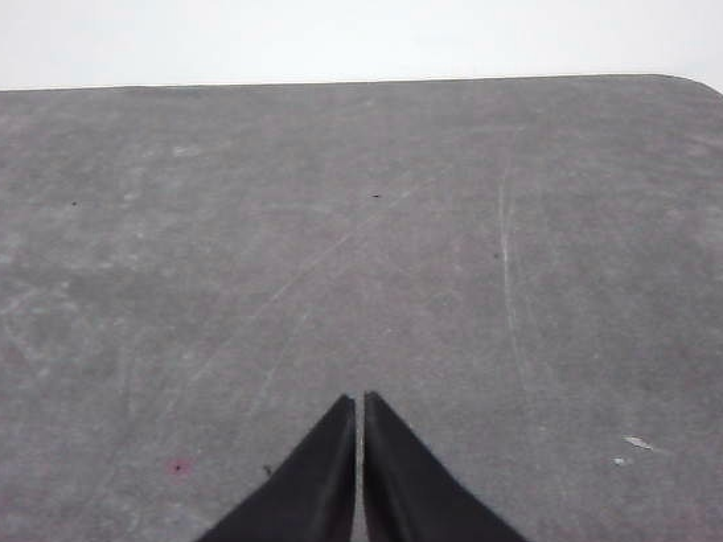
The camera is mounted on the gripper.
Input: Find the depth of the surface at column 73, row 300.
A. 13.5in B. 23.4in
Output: A
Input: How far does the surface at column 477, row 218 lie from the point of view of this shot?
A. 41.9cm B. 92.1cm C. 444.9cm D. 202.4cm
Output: A
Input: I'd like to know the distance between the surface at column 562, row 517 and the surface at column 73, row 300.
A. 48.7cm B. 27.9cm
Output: B
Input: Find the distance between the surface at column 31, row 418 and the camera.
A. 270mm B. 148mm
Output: A
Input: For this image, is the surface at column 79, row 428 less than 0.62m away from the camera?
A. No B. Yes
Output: B
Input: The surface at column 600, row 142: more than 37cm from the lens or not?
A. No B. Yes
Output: B
